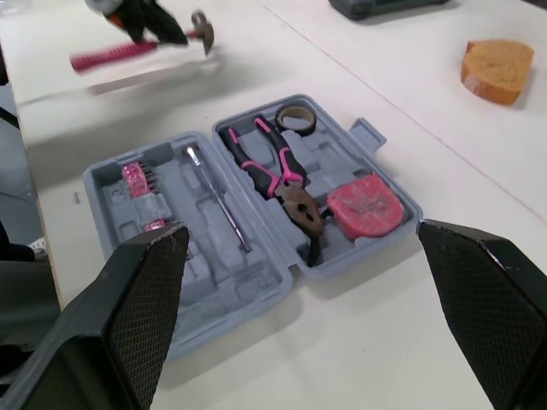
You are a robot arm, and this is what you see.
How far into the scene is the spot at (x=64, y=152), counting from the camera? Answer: Roughly 35.8 centimetres
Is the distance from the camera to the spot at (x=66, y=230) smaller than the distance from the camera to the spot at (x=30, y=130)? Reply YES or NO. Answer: YES
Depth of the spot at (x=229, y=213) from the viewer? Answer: Roughly 28.7 centimetres
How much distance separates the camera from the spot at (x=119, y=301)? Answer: Roughly 6.0 centimetres
